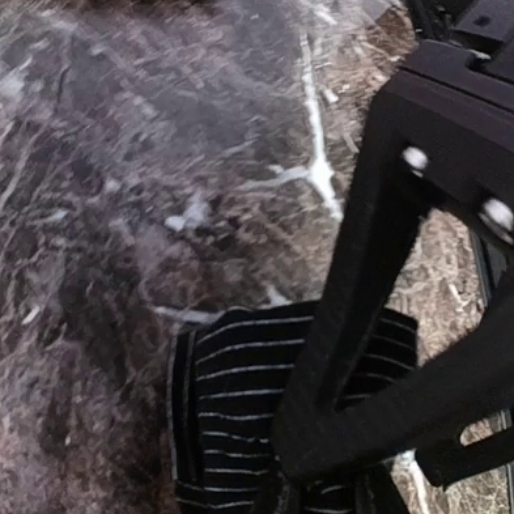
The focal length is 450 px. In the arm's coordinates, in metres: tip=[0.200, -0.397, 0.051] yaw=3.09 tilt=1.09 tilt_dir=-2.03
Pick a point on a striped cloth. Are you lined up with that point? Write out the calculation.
Striped cloth: pixel (230, 364)
Where the gripper would land if it went straight down: (327, 472)
Gap right in the picture ≈ -0.017 m
Gap up in the picture ≈ 0.027 m
Picture right, in the arm's axes = (cos(yaw), sin(yaw)) = (cos(3.09), sin(3.09)) = (-0.999, 0.052)
Picture up, in the arm's axes = (-sin(yaw), cos(yaw)) = (-0.052, -0.999)
Move = gap right × picture right + gap up × picture up = -0.017 × (-0.999, 0.052) + 0.027 × (-0.052, -0.999) = (0.016, -0.028) m
New position = tip + move = (0.200, -0.397) + (0.016, -0.028) = (0.216, -0.425) m
Length of the move = √(0.016² + (-0.028)²) = 0.032 m
Lined up (within 0.02 m)? 0.032 ≥ 0.02, so no
